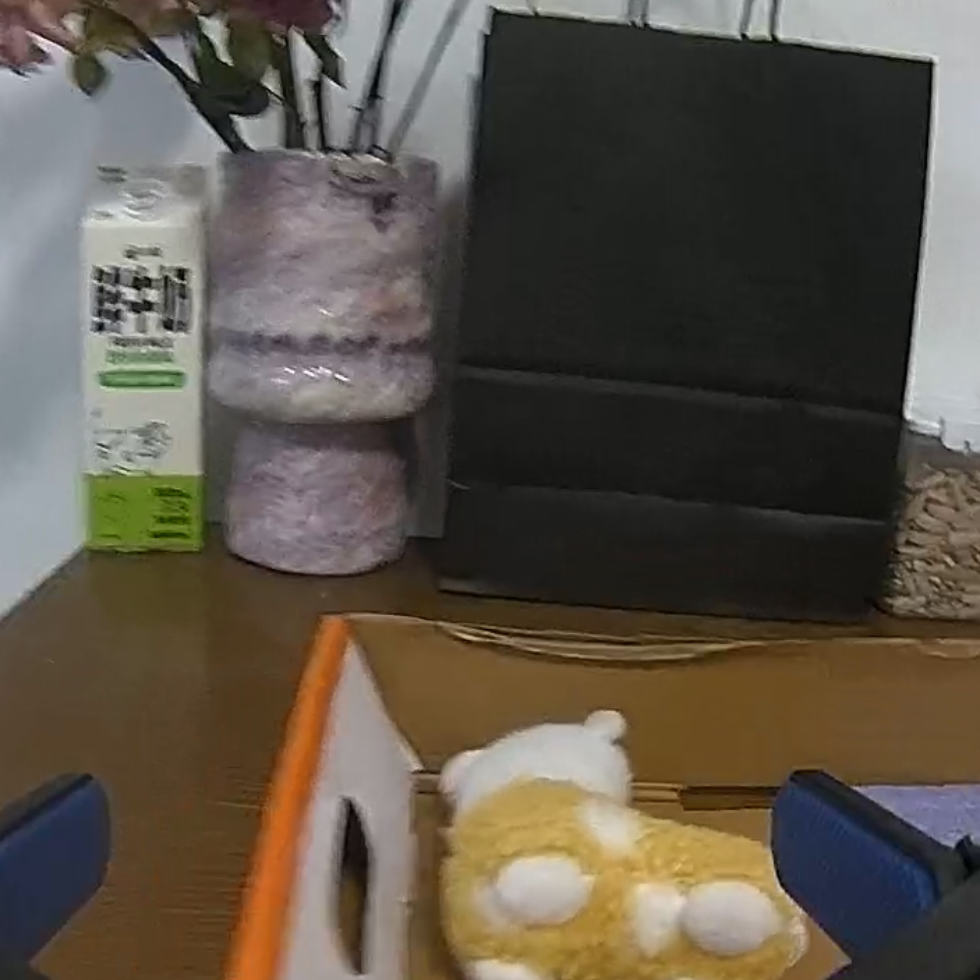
Question: How much is the distance from the cardboard box at [338, 970] to the milk carton at [144, 222] (metres)? A rough figure will do.
Answer: 0.47 metres

Question: how big is the milk carton lengthwise
(in metres) A rough figure will do.
Answer: 0.23 metres

Question: closer to camera: the milk carton or the cardboard box at [338, 970]?
Answer: The cardboard box

